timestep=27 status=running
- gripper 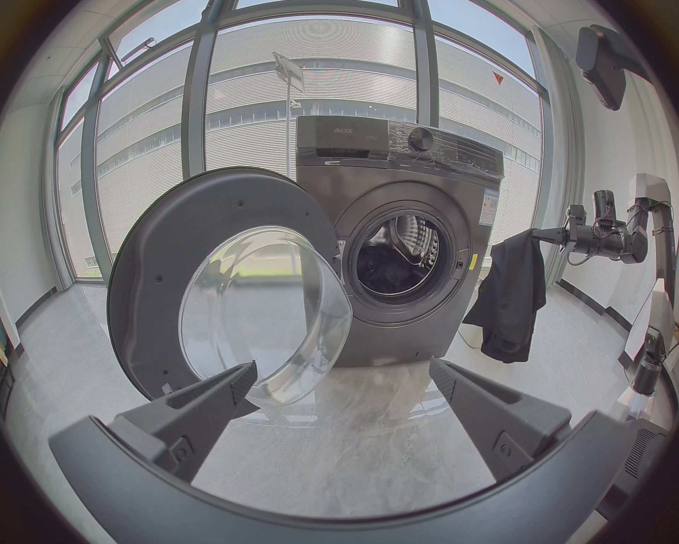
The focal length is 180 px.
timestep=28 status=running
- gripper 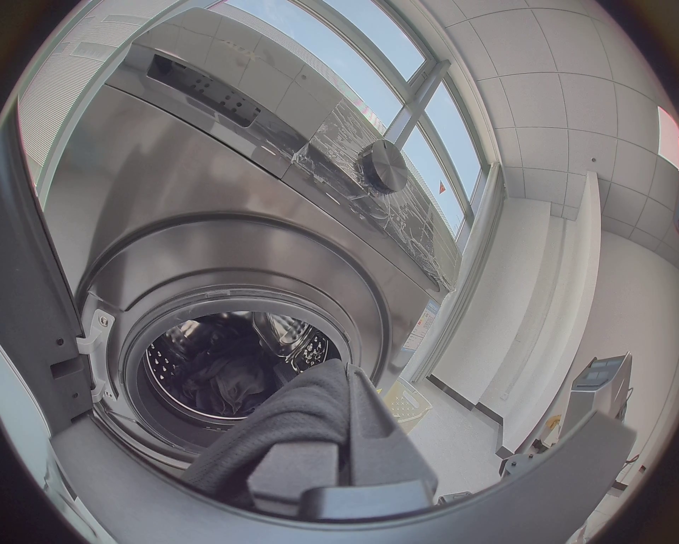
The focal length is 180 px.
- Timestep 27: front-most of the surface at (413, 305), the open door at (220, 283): the open door at (220, 283)
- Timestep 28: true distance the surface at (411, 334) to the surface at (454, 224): 197.4cm
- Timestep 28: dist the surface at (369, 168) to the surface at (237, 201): 12.7cm
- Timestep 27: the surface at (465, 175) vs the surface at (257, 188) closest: the surface at (257, 188)
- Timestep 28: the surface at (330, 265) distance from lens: 20.1cm
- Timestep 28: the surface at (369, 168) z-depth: 16.7cm
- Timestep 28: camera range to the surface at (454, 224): 179.9cm
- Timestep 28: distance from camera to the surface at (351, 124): 15.6cm
